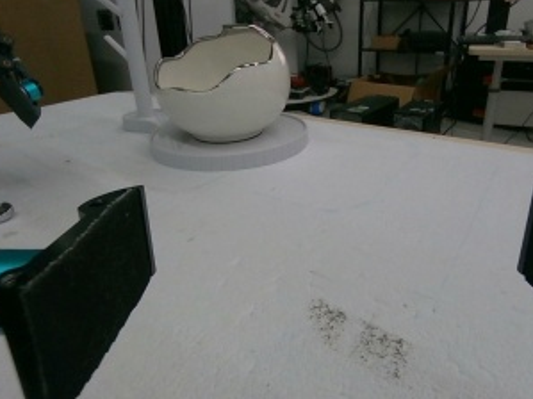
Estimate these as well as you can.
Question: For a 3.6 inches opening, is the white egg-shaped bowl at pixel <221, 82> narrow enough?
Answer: No.

